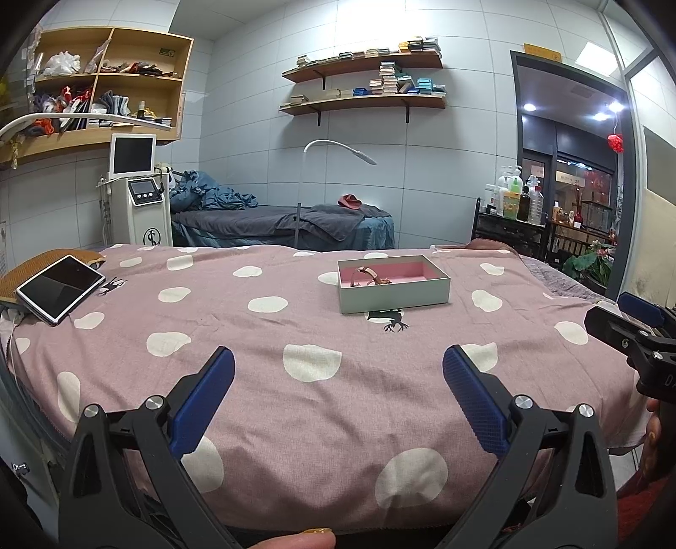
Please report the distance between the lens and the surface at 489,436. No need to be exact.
The camera is 6 centimeters from the surface at 489,436.

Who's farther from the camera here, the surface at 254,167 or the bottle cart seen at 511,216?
The surface at 254,167 is the more distant one.

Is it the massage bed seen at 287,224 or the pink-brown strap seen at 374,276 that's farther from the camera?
My answer is the massage bed.

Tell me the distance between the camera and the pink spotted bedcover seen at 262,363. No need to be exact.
It's about 28 centimeters away.

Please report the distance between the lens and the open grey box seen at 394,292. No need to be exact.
Roughly 43 centimeters from the viewpoint.

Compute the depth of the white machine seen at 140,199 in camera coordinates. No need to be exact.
Roughly 112 centimeters.

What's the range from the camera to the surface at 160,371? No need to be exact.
About 24 centimeters from the camera.

